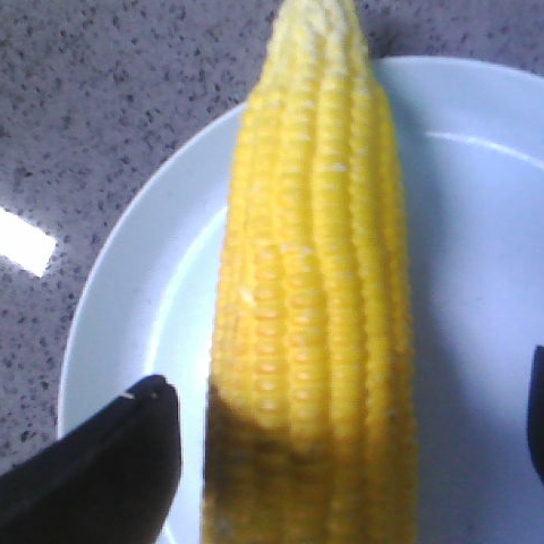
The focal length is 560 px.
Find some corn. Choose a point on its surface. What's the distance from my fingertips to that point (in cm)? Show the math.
Where the fingertips would meet: pixel (360, 411), depth: about 11.7 cm
Corn: pixel (311, 465), depth: about 11.0 cm
Ahead = object depth - fingertip depth = 11.0 - 11.7 = -0.7 cm
Right of the fingertips: about -1.0 cm
Down from the fingertips: about 0.9 cm
Total distance = sqrt(ahead^2 + right^2 + down^2) = sqrt((-0.7)^2 + (-1.0)^2 + 0.9^2) = 1.5 cm
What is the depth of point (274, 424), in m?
0.111
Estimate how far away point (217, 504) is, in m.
0.112
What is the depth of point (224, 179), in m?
0.171
